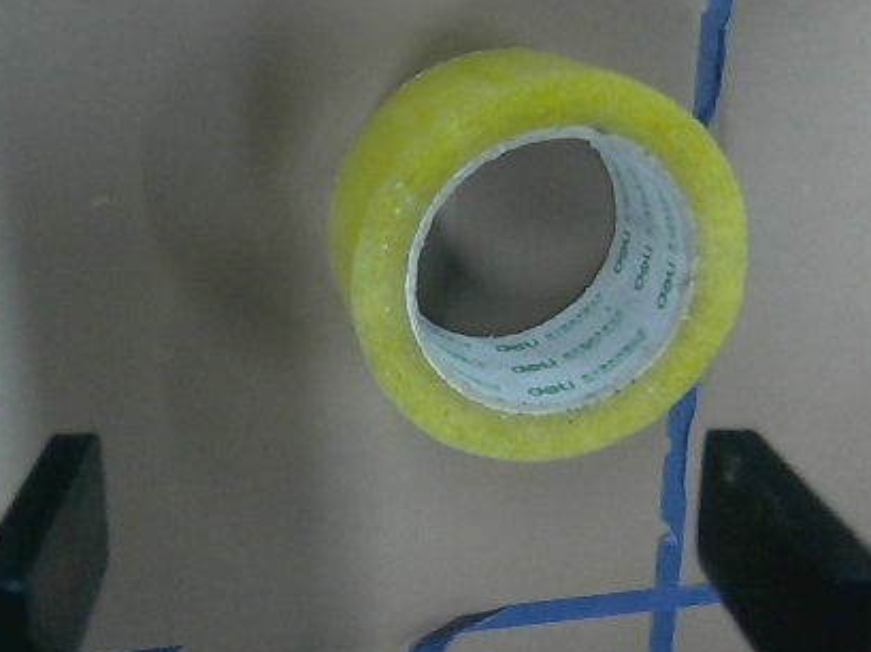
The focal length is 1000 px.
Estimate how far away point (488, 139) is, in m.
0.252
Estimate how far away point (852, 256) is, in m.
0.333
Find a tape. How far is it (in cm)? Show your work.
Pixel: (573, 384)
Opposite edges: (352, 314), (734, 181)
Apparent size = √((734 - 352)² + (314 - 181)²) = 404 px
True size ≈ 10.8 cm
Distance = focal length · true size / apparent size = 1000 · 10.8 / 404 = 26.7 cm
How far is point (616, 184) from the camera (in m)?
0.308
